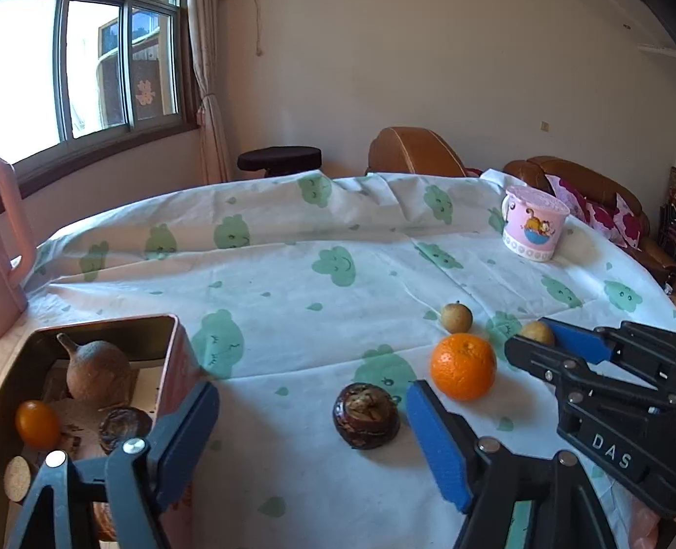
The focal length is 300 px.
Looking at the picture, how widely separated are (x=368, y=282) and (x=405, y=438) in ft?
0.533

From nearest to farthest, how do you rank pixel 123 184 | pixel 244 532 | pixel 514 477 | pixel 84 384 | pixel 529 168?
pixel 514 477, pixel 244 532, pixel 84 384, pixel 123 184, pixel 529 168

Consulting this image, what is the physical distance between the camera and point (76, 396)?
0.124m

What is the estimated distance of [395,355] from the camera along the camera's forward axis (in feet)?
0.684

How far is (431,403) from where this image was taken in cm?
9.4

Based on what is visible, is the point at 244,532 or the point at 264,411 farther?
the point at 264,411

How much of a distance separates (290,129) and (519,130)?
6.610ft

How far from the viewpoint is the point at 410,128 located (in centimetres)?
140.7

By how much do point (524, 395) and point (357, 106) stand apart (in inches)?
96.09

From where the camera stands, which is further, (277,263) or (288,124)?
(288,124)

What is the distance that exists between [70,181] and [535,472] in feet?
4.945

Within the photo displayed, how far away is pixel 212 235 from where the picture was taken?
0.333 meters

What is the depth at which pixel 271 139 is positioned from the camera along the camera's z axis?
7.493ft

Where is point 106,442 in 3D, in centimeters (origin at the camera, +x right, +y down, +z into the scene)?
(-12.4, 8.8, 10.6)

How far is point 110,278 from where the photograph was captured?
0.273m

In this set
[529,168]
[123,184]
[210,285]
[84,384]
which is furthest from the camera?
[529,168]

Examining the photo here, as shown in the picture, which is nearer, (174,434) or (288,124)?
(174,434)

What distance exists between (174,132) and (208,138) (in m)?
0.346

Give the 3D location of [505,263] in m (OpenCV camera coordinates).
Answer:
(0.217, -0.019, 0.343)

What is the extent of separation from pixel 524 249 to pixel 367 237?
0.228 metres

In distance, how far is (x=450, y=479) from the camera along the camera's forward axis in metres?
0.067

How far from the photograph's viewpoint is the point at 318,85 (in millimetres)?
2057

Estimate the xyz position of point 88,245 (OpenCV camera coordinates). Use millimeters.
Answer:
(-323, -49, 290)
